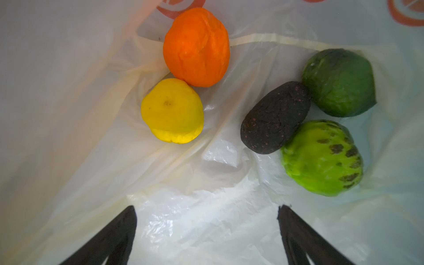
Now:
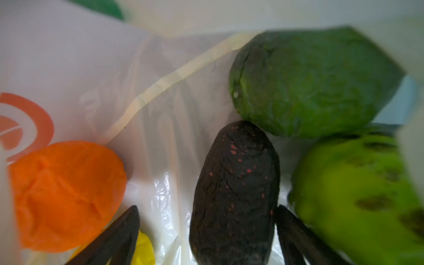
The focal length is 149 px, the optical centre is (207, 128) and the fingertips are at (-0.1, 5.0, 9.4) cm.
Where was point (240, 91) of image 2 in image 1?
[317, 64]
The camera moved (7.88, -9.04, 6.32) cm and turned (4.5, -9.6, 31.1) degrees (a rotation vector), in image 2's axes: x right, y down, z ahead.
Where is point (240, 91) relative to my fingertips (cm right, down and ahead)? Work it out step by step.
Match in image 1: (317, 64)
Lens distortion: small
Without the rotation = (317, 64) rotated by (-4.5, 9.6, -31.1) degrees = (300, 13)
Parallax in y = 13 - 91 = -78 px
Pixels from centre = 13 - 128 = -115 px
Depth = (focal length * move down - pixels from centre * move ahead) / parallax = (149 * (-9.04) - (-115) * 6.32) / (-78) = (-1346.96 - (-726.8)) / (-78) = -620.16 / (-78) = 8.0 cm
Right of the camera = (x - centre x) * depth / focal length = (240 - 207) * 8.0 / 149 = 1.8 cm
Down from the camera = (y - centre y) * depth / focal length = (91 - 128) * 8.0 / 149 = -2.0 cm
From the fingertips = (right, down, depth) - fingertips = (1.8, -2.0, 8.0) - (-0.1, 5.0, 9.4) = (1.9, -7.0, -1.4) cm
Between the fingers? no
